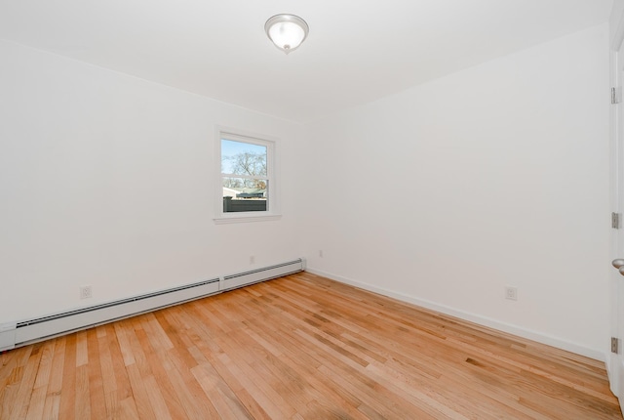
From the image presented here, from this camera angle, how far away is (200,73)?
2.70 meters

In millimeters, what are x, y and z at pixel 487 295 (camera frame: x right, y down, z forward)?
(1722, 835, 2461)

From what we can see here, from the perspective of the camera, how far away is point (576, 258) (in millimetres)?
2016

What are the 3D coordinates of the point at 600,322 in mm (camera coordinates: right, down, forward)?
(2216, 866, 1935)

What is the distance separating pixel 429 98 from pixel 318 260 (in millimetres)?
2813

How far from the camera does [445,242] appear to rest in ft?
9.04

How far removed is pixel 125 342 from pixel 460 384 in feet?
8.88

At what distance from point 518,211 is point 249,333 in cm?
271

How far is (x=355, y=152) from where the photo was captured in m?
3.63

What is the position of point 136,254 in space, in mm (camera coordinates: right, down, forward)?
(-1950, 492, 2787)

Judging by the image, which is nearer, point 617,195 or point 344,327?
point 617,195

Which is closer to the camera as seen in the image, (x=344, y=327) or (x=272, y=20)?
(x=272, y=20)

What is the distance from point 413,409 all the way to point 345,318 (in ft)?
3.88

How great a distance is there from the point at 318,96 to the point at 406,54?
4.05ft

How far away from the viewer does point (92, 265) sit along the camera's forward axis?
2529 millimetres

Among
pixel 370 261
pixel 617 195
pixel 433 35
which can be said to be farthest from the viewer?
pixel 370 261

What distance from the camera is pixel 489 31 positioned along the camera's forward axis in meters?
2.01

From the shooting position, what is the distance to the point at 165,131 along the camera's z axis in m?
2.98

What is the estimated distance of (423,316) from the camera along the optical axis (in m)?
2.68

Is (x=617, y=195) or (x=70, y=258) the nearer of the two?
(x=617, y=195)

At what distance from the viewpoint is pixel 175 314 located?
279 centimetres

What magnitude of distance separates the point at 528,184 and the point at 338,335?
2165mm

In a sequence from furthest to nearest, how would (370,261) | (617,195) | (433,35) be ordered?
(370,261) > (433,35) > (617,195)
